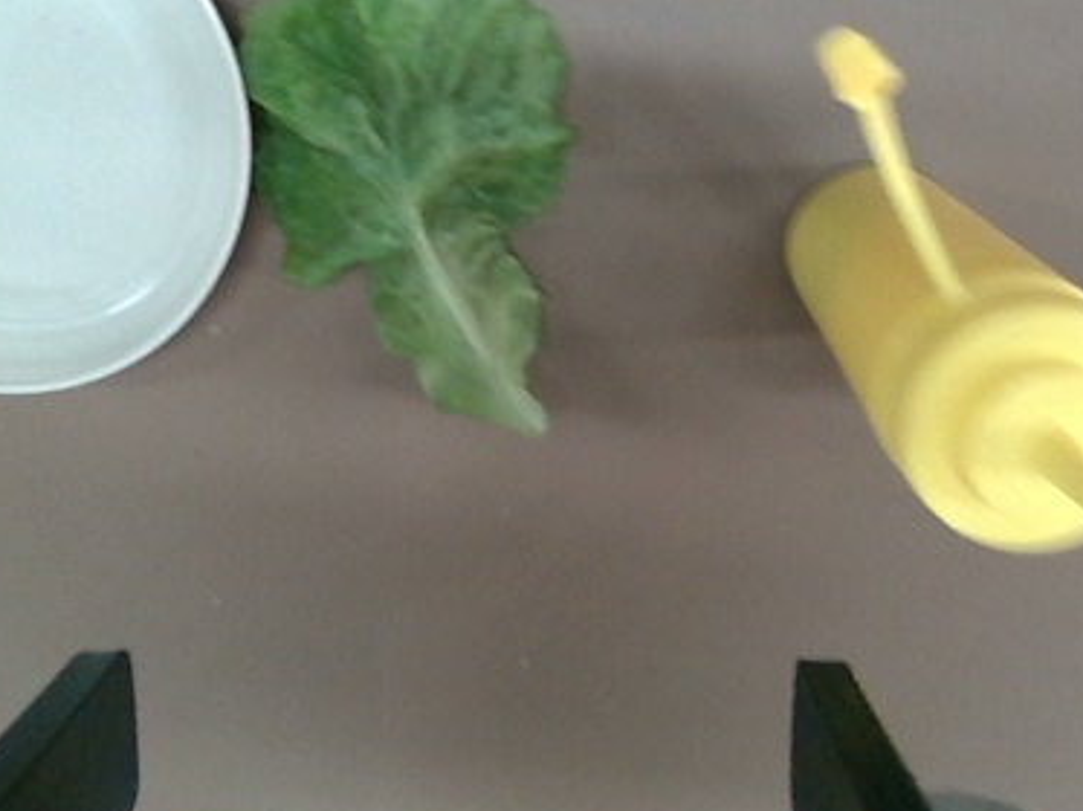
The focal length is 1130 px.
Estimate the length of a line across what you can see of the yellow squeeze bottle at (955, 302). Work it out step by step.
Physical size ≈ 5.7 cm
Opposite edges: (857, 392), (1018, 246)
Size in the image = √((1018 − 857)² + (392 − 246)²) = 217 px
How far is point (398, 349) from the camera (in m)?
0.42
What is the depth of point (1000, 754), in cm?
47.6
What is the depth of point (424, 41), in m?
0.39
